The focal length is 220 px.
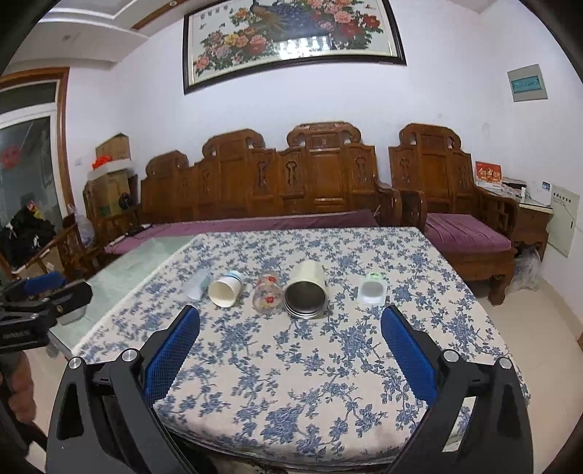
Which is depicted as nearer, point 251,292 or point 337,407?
point 337,407

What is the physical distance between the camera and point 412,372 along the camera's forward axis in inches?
2.89

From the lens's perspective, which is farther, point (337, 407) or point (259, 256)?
point (259, 256)

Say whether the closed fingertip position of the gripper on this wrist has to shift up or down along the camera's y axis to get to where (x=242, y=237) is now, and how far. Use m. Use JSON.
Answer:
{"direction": "up", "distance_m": 0.074}

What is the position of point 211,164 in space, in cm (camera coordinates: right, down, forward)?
(-63.5, -65.5, 165.1)

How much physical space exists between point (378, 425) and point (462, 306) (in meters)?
0.343

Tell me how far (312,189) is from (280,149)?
392mm

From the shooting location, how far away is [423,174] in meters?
1.335

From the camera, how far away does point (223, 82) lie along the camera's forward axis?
4.612 ft

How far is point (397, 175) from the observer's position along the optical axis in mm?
1391

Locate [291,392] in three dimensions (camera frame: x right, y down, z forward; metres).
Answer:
(0.002, 0.224, 0.292)

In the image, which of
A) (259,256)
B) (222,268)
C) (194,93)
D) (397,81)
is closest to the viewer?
(222,268)

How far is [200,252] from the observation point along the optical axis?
2.731 ft

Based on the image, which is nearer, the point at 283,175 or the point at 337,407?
the point at 337,407

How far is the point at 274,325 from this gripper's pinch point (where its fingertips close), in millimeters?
339

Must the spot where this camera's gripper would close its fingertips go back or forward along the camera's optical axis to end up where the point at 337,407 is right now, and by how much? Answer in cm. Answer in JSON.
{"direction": "forward", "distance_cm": 12.7}

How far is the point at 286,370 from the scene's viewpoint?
332mm

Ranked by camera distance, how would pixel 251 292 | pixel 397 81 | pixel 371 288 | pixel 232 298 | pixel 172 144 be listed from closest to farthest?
pixel 371 288 → pixel 232 298 → pixel 251 292 → pixel 397 81 → pixel 172 144

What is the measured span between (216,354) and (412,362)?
0.385 meters

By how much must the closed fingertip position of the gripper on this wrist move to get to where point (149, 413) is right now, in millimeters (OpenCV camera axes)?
(-43, 13, -87)

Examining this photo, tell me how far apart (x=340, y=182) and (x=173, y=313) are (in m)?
1.326

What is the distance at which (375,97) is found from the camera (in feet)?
4.165

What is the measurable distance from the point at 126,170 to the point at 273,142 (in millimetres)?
1585

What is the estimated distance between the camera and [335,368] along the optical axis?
0.325 m

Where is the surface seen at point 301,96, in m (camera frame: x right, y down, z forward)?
(0.084, -1.083, 1.372)

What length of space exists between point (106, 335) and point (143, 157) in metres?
2.055

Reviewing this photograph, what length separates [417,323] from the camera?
38.2cm
